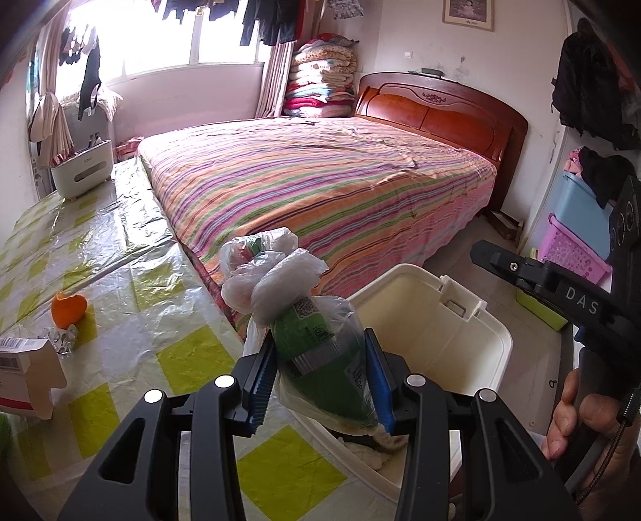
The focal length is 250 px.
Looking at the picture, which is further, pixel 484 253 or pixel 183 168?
pixel 183 168

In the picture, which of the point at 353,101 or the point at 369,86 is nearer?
the point at 369,86

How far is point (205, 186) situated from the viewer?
42.4 cm

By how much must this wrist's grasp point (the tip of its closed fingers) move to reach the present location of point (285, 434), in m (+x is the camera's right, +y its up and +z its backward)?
(-0.023, -0.073, -0.006)

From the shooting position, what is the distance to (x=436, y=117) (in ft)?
5.330

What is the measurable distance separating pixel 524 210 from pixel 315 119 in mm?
1840

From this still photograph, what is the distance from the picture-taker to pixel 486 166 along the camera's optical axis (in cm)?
129.8

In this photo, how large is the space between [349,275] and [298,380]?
1.401 feet

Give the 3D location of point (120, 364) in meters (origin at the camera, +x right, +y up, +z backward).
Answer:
(-0.172, -0.080, -0.149)

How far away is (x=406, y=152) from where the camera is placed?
924 mm

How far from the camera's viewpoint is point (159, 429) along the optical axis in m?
0.049

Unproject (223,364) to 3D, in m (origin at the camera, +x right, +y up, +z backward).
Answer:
(-0.076, -0.072, -0.172)

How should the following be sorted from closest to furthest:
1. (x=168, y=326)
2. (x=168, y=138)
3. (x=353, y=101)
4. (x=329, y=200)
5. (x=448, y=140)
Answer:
(x=168, y=326) → (x=329, y=200) → (x=168, y=138) → (x=448, y=140) → (x=353, y=101)

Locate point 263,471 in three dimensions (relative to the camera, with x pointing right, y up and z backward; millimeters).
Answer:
(-36, -126, -115)

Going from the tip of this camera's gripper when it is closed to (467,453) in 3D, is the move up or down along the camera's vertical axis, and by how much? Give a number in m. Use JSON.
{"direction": "down", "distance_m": 0.024}

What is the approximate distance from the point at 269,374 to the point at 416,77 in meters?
2.542

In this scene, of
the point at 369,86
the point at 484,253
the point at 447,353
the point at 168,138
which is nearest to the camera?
the point at 484,253

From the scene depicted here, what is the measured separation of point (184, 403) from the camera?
6.7 cm

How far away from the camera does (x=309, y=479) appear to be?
114 mm

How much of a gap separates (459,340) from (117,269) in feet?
1.435

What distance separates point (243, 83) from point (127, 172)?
96.76 inches

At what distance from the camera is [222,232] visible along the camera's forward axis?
32.6 centimetres

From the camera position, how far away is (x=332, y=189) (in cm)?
43.9

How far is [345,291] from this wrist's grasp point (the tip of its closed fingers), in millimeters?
406

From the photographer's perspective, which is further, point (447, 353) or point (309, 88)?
point (309, 88)

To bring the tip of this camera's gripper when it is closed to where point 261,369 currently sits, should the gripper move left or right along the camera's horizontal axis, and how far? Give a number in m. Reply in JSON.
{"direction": "left", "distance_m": 0.022}

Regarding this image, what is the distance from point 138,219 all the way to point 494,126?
2.187 meters
